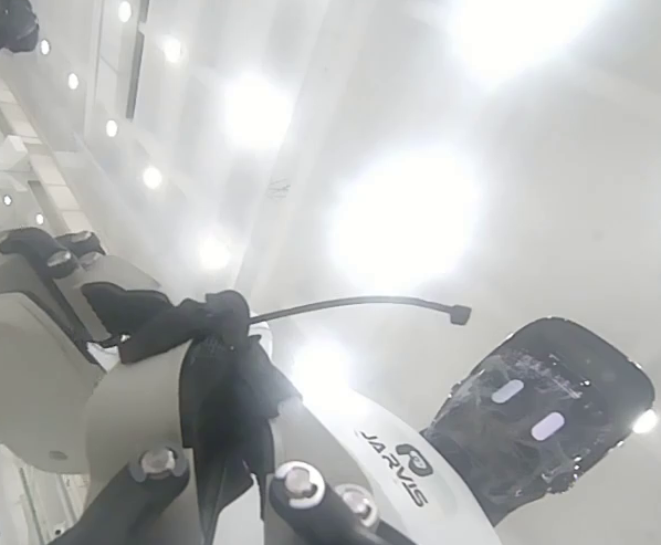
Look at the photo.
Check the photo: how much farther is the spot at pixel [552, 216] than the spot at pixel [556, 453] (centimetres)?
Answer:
356
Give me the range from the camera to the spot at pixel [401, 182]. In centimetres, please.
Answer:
445
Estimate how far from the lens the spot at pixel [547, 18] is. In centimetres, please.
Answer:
400
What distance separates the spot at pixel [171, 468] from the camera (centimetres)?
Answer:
8
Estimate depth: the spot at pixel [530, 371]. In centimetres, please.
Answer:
57
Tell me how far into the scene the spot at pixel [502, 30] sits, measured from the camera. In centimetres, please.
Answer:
410
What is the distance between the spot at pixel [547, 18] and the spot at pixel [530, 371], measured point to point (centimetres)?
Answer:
402
